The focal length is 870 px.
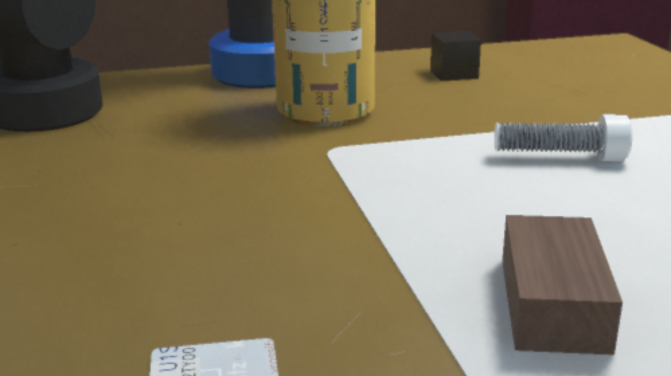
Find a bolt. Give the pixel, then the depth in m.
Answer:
(569, 137), 0.577 m

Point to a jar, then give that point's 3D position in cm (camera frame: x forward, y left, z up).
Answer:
[324, 30], at (62.2, 0.7, 11.2)

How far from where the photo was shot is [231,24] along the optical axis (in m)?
0.752

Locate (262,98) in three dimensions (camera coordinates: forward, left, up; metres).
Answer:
(0.721, 0.060, 0.073)

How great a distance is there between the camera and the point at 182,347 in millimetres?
389

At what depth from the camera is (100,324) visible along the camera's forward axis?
0.409 meters

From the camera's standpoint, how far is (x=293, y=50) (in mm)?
635

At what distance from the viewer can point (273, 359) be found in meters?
0.379

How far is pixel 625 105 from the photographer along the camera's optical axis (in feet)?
2.287

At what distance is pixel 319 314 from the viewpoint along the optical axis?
1.358 ft

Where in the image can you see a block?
(560, 286)

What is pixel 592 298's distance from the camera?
0.370 metres

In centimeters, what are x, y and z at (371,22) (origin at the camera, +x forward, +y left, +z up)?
(64.3, -2.7, 12.1)
